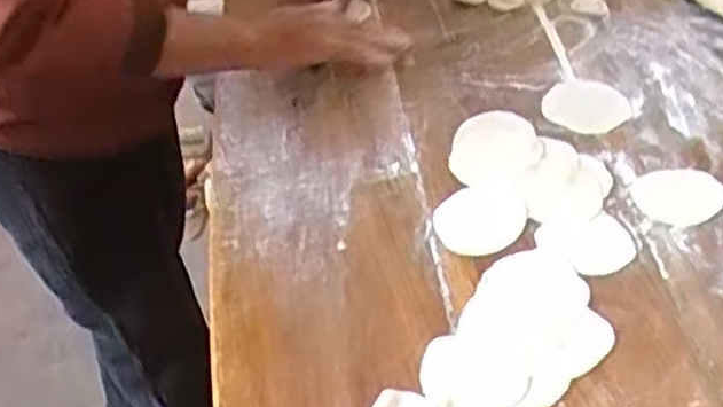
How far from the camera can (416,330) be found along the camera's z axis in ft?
2.129

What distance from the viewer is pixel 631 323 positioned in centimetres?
63.6

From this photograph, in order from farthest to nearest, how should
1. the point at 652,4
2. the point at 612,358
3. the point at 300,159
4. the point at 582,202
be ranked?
the point at 652,4 → the point at 300,159 → the point at 582,202 → the point at 612,358

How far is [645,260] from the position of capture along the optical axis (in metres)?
0.685

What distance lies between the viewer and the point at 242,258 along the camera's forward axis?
29.02 inches

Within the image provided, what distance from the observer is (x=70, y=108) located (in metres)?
0.949

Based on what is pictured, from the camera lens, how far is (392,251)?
719 millimetres

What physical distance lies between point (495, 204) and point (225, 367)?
0.253 m

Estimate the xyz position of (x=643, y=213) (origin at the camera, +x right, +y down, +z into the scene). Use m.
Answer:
(0.227, 0.008, 0.725)

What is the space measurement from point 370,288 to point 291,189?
14.4cm

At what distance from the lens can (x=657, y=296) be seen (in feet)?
2.156

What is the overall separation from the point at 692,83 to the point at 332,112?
13.80 inches

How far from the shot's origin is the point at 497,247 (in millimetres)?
708

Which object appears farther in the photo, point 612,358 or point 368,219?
point 368,219

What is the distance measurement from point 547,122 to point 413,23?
23.9cm

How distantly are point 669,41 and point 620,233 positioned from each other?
316mm

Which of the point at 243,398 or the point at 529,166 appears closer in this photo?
the point at 243,398

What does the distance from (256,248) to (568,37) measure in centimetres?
42.0

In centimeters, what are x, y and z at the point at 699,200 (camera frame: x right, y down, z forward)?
(27.6, -0.3, 73.0)

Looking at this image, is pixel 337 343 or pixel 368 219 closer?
pixel 337 343

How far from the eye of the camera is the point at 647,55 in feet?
2.978

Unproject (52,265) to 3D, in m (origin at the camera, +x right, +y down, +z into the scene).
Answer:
(-0.355, 0.071, 1.070)

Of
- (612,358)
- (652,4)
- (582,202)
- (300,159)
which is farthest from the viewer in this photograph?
(652,4)
